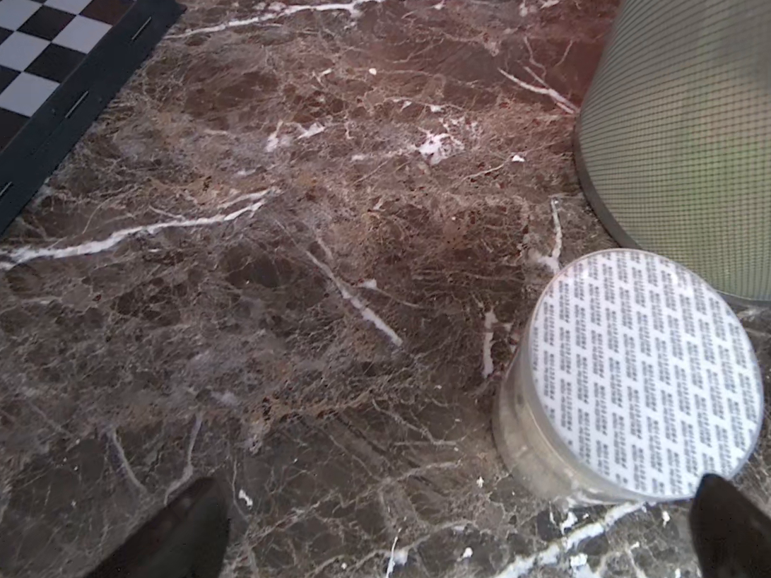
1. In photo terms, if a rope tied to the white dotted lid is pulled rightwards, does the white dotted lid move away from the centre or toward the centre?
Away from the centre
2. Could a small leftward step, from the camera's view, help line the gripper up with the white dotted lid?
No
